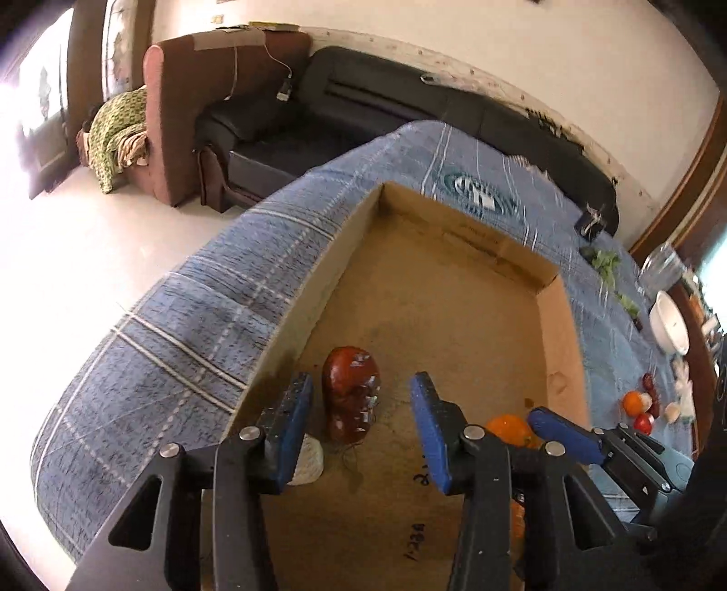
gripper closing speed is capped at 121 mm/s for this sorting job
distance from point x=502, y=432 to the dark red fruit located at x=351, y=393?
3.6 inches
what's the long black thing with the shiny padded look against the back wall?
it's a black leather-look sofa.
Is the distance from the camera to the blue checked cloth located at x=173, y=318 greater than the distance to the dark red fruit located at x=351, y=393? Answer yes or no.
yes
What is the true 3D distance from point x=569, y=197 to the blue checked cloth located at x=173, y=318?
58.9 inches
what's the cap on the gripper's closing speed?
121 mm/s
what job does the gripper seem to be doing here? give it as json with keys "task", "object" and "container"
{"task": "picking up or placing an item", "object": "shiny dark red fruit-like item", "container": "open cardboard box"}
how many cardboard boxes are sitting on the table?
just one
